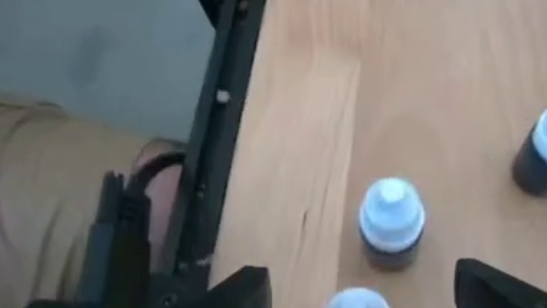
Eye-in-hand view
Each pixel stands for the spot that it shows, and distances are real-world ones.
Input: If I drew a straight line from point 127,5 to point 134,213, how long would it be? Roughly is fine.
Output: I get 125 cm.
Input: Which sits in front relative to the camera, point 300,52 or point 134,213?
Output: The closer one is point 134,213.
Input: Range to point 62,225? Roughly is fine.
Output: Somewhere near 38 cm.
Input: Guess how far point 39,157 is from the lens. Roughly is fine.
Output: I'd estimate 41 cm.
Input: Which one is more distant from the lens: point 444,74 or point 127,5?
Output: I think point 127,5.
